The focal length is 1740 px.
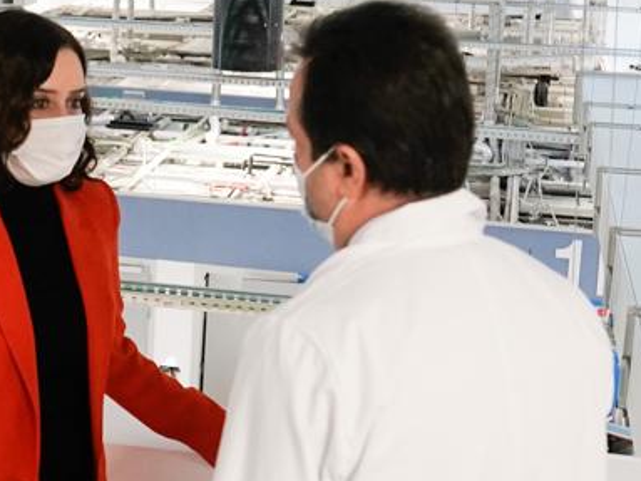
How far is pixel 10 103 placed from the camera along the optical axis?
1879 millimetres

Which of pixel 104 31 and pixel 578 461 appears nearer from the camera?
pixel 578 461

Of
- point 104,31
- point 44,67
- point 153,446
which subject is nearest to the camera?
point 44,67

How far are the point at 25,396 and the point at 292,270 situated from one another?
16.5ft

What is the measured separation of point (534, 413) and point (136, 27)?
37.5ft

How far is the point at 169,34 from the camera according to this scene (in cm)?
1280

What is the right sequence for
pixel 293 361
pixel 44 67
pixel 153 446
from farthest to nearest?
pixel 153 446, pixel 44 67, pixel 293 361

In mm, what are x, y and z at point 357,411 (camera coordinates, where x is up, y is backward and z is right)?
(-144, -1488, 31)

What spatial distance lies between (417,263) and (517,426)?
17cm

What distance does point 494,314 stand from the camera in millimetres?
1543

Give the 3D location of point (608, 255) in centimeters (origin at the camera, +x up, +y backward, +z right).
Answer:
(-5, -524, 82)

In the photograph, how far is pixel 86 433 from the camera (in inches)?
78.5

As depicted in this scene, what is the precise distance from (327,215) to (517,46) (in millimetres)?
8239

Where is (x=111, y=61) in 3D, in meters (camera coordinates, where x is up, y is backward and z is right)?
(1.22, -11.88, -1.42)

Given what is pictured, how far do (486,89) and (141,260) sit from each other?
3872 millimetres

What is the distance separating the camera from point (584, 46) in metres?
11.5

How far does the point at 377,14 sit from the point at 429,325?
28cm

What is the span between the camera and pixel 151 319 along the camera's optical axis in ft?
18.3

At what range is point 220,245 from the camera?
6.89 meters

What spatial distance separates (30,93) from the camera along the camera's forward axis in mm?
1887

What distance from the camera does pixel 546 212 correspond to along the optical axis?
9.74m

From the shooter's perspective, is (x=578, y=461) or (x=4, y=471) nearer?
(x=578, y=461)

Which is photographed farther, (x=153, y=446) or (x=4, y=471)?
(x=153, y=446)
